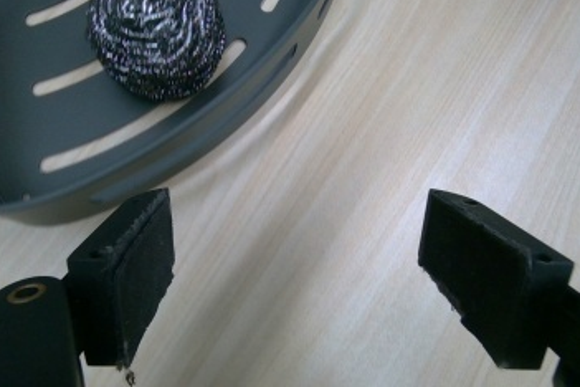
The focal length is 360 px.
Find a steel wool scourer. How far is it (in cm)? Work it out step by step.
Pixel: (157, 33)
Edges: (93, 46), (223, 46)
Apparent size = 223 − 93 = 130 px
Physical size ≈ 5.6 cm
Depth = focal length × physical size ÷ apparent size = 360 × 5.6 ÷ 130 = 15.5 cm
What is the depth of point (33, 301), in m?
0.06
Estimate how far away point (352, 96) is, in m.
0.18
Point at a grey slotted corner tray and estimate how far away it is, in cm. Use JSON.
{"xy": [5, 106], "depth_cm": 17.6}
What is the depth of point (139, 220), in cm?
8.2
